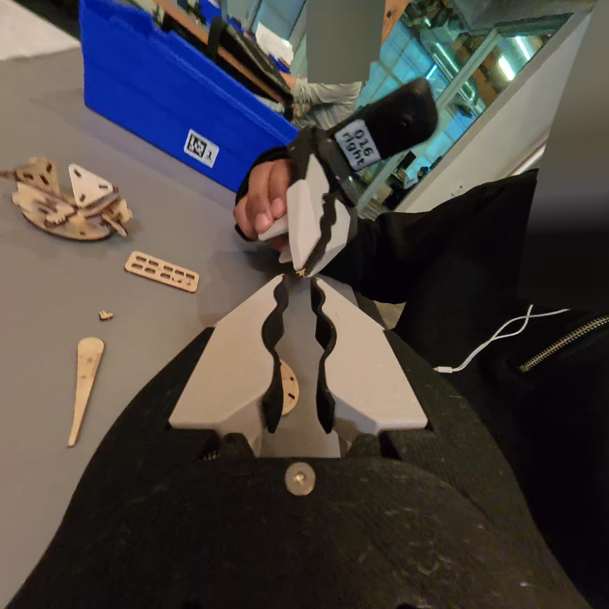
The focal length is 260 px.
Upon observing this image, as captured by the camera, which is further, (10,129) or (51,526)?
(10,129)

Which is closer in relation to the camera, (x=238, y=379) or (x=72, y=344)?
(x=238, y=379)

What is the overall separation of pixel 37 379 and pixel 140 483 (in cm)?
12.6

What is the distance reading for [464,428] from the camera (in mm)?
63

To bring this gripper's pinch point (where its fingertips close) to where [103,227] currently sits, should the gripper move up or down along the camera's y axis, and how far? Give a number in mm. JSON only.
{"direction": "up", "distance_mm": 47}

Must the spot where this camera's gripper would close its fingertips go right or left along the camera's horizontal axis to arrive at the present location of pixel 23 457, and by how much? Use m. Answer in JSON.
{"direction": "left", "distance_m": 0.120}

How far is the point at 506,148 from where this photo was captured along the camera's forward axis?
251.6 cm

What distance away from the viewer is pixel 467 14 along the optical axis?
2.950 meters

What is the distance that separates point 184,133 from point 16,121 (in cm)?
15.9

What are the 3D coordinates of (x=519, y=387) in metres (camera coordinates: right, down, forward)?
(0.202, 0.078, 0.240)

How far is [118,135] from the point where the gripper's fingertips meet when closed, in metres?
0.342

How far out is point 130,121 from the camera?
1.073 feet

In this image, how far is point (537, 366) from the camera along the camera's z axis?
236 millimetres

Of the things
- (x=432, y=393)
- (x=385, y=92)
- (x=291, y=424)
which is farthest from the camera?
(x=385, y=92)

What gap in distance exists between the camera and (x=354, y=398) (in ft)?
0.230

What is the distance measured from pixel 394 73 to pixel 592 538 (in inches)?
256.90

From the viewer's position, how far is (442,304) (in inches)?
12.30

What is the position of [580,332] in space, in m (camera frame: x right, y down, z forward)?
(0.239, 0.024, 0.221)

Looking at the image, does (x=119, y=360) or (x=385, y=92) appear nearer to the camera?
(x=119, y=360)

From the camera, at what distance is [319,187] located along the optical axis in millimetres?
188

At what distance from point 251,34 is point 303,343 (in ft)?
8.348

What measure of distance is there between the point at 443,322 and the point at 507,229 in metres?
0.127

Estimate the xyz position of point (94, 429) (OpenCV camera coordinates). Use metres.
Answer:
(-0.106, 0.063, 0.128)

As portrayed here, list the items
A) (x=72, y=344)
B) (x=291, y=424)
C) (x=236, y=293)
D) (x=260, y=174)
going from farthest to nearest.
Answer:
(x=236, y=293) > (x=260, y=174) > (x=291, y=424) > (x=72, y=344)

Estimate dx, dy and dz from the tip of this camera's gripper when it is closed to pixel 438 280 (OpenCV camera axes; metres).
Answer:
(0.173, -0.016, 0.177)

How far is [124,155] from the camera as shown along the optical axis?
297 millimetres

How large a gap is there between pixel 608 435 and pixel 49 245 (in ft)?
1.394
